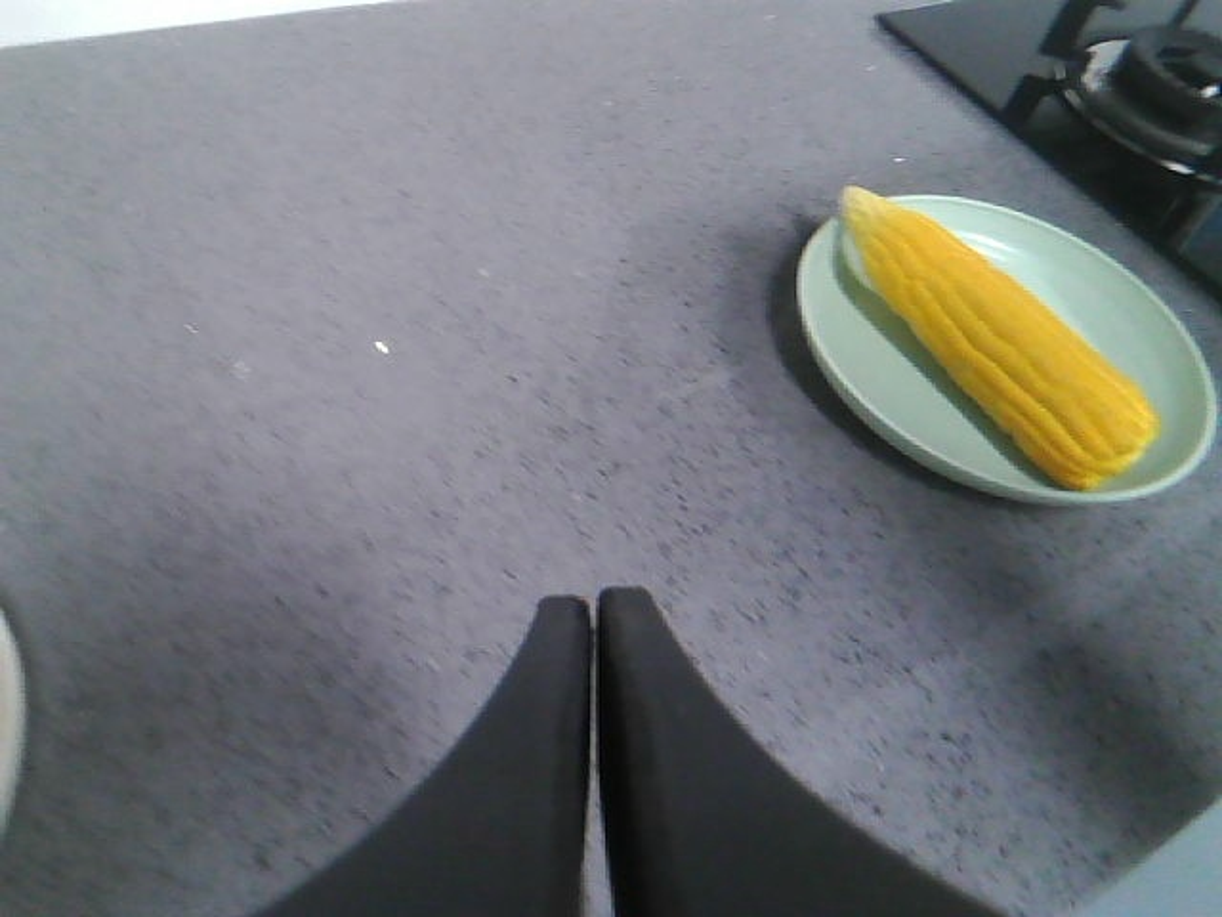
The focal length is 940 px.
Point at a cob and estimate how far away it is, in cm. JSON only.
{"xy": [1083, 421], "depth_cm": 38.3}
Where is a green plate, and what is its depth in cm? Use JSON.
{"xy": [867, 352], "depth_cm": 43.3}
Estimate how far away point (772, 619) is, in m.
0.343
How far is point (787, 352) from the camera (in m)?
0.438
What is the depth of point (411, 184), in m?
0.474
